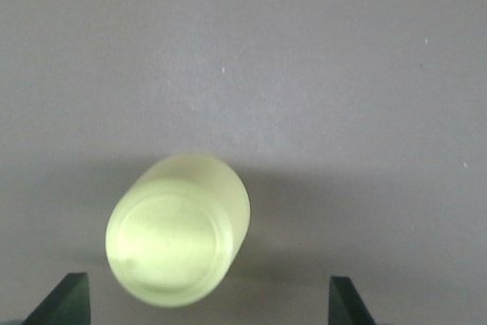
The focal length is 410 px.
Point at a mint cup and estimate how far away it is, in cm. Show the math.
Position in the image: (177, 226)
Opposite edges: (134, 184), (224, 274)
Size in pixels = √((224 − 134)² + (274 − 184)²) = 127 px
True size ≈ 5.5 cm
Depth = focal length × true size ÷ size in pixels = 410 × 5.5 ÷ 127 = 17.8 cm
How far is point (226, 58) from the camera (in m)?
0.26
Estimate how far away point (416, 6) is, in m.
0.26
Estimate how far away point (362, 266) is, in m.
0.26
